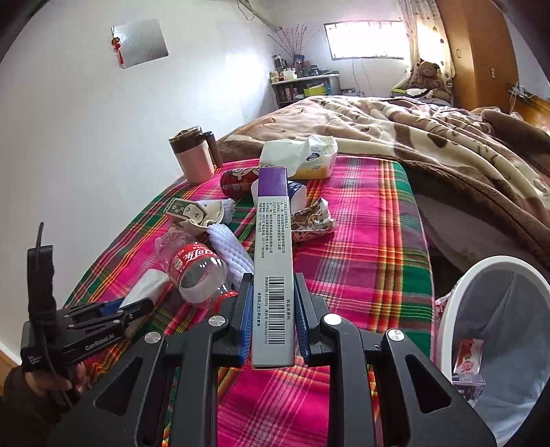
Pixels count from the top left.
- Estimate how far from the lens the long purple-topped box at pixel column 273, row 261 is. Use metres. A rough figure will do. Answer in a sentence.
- From the lens, the long purple-topped box at pixel column 273, row 261 is about 0.11 m away.
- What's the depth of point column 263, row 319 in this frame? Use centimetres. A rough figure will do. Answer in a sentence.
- From where the picture was taken, point column 263, row 319 is about 10 cm away.
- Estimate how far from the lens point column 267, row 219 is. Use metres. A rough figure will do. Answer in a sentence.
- From the viewpoint of this photo, point column 267, row 219 is 0.13 m away.
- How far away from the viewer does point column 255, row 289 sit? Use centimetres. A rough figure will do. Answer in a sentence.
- From the lens, point column 255, row 289 is about 10 cm away.
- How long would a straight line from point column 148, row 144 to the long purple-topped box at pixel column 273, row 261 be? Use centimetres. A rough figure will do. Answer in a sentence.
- The long purple-topped box at pixel column 273, row 261 lies at a distance from point column 148, row 144 of about 140 cm.
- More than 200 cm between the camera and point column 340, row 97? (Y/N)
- N
